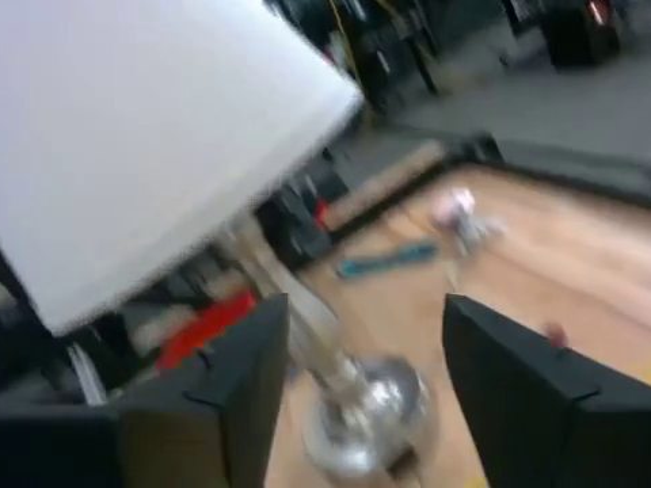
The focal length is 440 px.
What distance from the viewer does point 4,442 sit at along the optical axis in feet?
0.117

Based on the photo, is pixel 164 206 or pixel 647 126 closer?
pixel 164 206

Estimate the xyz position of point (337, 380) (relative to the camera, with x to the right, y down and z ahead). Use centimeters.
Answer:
(1.0, 11.6, 37.7)

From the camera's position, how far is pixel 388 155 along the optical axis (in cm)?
383.4

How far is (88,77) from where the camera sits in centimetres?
20.4

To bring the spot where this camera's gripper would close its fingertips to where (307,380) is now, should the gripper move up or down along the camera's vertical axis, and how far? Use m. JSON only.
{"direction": "down", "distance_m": 0.145}

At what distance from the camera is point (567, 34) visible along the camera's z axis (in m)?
3.137

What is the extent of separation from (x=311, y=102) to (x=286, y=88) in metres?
0.014

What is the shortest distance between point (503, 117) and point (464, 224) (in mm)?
3067

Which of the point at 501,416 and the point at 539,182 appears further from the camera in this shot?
the point at 539,182

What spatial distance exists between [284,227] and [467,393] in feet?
2.259

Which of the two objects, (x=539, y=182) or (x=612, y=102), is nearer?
(x=539, y=182)

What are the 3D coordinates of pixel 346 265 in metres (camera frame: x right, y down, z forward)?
(0.034, 0.033, 0.704)

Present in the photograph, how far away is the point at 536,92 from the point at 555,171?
3.193 metres

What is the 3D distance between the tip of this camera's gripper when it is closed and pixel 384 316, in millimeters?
464

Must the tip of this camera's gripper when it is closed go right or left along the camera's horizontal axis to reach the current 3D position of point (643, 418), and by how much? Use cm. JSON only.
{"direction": "right", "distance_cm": 2.6}

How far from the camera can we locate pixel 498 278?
0.512 metres

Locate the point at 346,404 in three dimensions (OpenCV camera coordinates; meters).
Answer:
(0.018, 0.140, 0.385)

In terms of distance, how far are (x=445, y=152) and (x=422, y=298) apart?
39.7 cm

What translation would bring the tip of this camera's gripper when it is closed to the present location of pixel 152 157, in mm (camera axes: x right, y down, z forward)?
(-91, -58, 93)

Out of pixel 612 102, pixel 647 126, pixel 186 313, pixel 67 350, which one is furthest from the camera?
pixel 612 102

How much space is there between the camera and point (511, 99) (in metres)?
3.488

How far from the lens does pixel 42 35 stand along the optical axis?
20.2cm

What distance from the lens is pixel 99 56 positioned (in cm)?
20.4

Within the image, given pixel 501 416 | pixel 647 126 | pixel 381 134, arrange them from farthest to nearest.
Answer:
pixel 381 134
pixel 647 126
pixel 501 416

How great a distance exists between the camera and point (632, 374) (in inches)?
13.40

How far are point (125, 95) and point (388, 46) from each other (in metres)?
5.112
